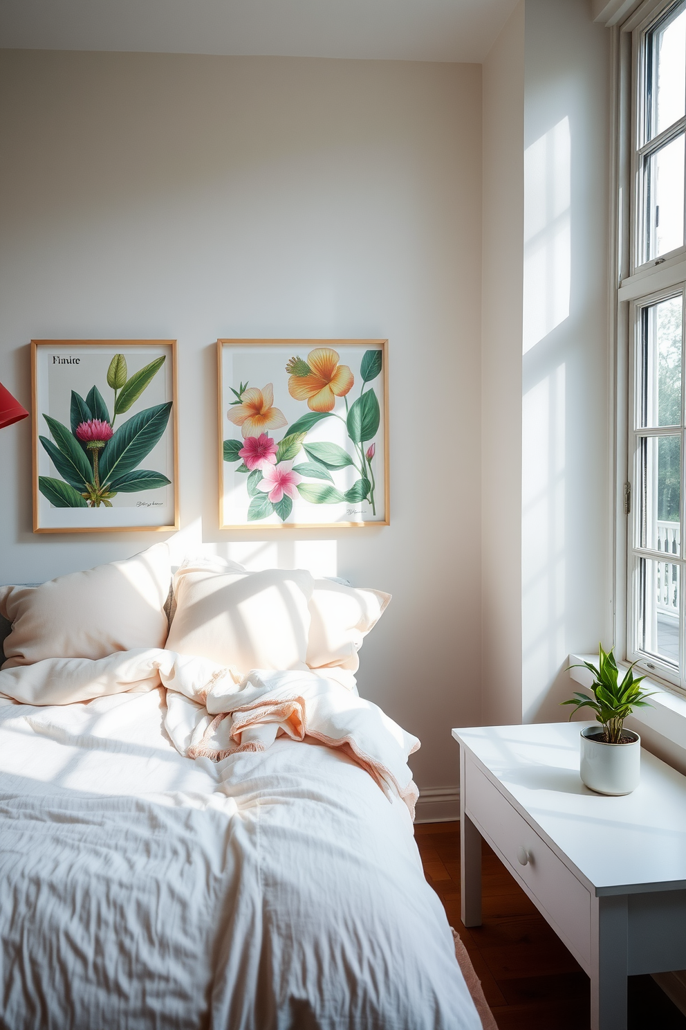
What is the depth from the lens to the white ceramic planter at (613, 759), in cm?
165.0
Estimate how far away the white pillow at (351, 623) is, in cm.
234.2
